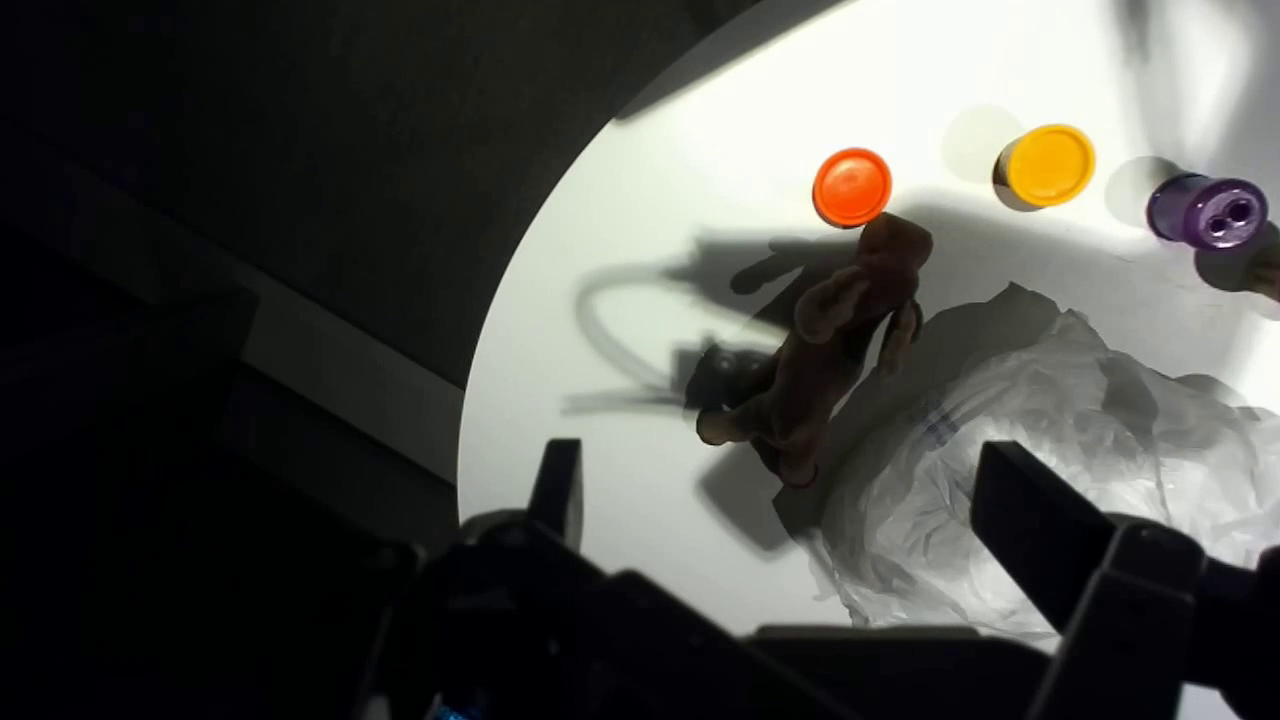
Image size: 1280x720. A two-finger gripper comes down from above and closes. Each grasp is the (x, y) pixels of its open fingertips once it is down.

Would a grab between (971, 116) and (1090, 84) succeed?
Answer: No

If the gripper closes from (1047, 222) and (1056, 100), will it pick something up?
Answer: Yes

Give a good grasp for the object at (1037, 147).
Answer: [[1021, 217], [1056, 108]]

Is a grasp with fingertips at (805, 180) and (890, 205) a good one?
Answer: Yes

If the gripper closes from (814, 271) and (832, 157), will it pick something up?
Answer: No

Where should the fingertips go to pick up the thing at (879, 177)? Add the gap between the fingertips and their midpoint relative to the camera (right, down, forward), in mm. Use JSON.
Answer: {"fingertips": [[804, 212], [898, 156]], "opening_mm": 73, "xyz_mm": [147, -127, 521]}

